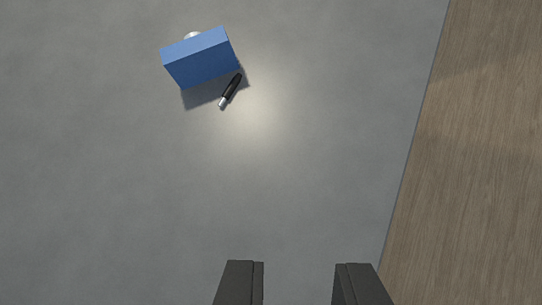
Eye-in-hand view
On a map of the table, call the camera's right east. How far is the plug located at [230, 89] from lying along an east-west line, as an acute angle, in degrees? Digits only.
60

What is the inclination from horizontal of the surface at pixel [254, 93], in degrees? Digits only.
0

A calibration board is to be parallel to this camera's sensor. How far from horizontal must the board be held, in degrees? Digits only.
22

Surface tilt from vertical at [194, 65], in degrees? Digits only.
0

